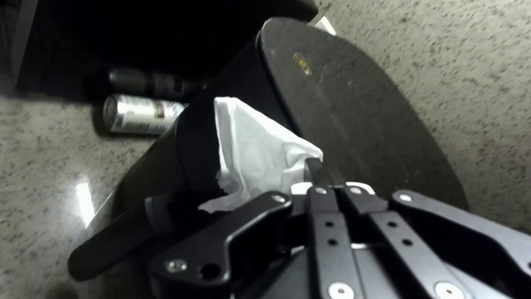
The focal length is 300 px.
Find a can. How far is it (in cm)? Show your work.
Location: (135, 114)
Edges: (142, 133), (146, 97)
Apparent size = sqrt((146 - 142)^2 + (133 - 97)^2) = 36 px
Real size: about 5.2 cm
Depth = focal length * real size / apparent size = 300 * 5.2 / 36 = 43.3 cm
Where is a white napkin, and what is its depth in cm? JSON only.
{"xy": [264, 153], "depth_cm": 17.1}
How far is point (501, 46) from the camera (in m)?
0.364
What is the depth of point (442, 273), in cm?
7.3
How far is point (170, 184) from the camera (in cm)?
30.7
